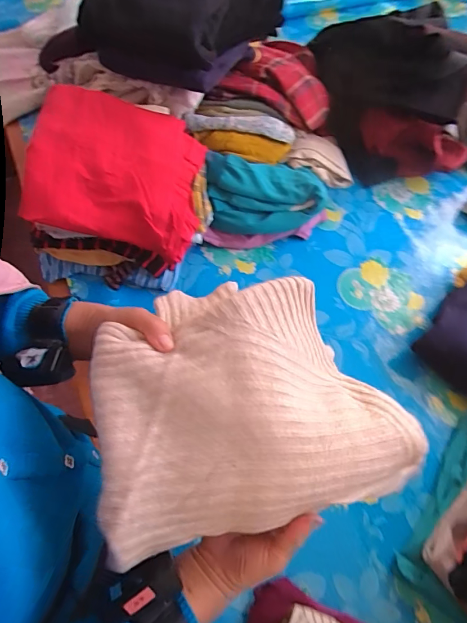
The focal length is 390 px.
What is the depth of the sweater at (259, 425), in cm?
36.2
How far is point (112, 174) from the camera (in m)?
0.69
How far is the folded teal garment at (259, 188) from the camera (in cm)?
89.5
